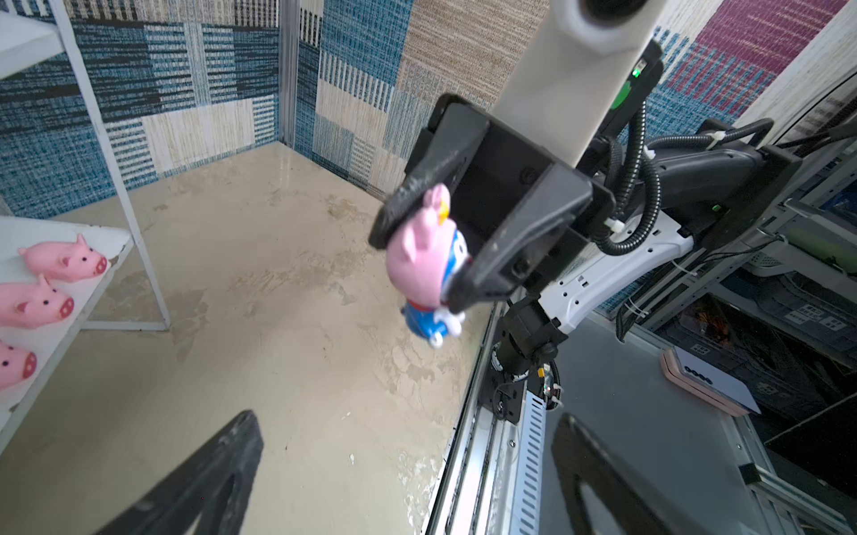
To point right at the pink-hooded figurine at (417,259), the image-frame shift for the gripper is up.
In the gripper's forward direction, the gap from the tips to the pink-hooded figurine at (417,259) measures twenty millimetres.
